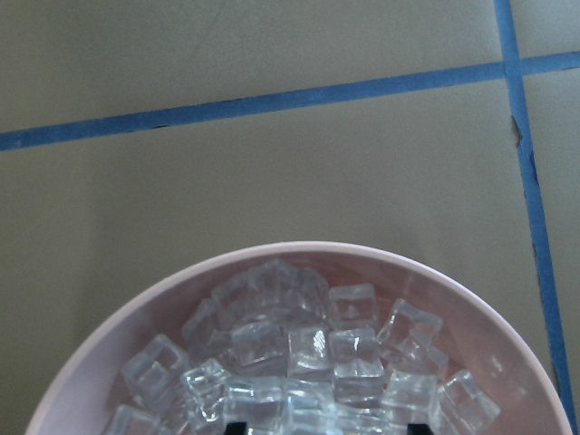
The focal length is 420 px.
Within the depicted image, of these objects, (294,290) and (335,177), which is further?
(335,177)

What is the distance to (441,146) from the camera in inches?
9.88

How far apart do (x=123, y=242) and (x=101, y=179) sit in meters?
0.037

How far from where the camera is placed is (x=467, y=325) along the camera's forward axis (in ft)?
0.564

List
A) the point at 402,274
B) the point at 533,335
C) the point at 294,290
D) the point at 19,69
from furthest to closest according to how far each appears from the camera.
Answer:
the point at 533,335 → the point at 19,69 → the point at 294,290 → the point at 402,274

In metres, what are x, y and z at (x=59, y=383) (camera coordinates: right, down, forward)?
(-0.077, 0.055, 0.138)

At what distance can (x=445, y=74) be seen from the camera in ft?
0.825

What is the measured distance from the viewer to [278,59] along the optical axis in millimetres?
244

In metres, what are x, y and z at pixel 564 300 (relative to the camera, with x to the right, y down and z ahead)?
(0.167, 0.052, 0.256)

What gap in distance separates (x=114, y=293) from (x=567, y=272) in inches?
10.63

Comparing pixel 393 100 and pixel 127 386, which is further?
pixel 393 100

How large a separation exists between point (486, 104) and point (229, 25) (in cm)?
16.0

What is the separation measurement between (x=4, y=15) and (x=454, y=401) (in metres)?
0.310

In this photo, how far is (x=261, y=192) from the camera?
0.243 m

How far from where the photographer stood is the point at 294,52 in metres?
0.245

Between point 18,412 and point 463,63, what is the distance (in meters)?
0.326

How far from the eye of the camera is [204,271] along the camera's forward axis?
143 millimetres

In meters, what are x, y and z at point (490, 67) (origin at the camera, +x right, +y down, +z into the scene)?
(0.121, -0.090, 0.254)

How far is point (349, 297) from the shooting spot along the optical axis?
0.194 meters

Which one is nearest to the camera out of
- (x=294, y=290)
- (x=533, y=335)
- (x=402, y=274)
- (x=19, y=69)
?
(x=402, y=274)

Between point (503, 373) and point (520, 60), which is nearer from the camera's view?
point (503, 373)

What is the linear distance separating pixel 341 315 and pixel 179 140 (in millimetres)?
133

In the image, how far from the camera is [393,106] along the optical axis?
9.80 inches
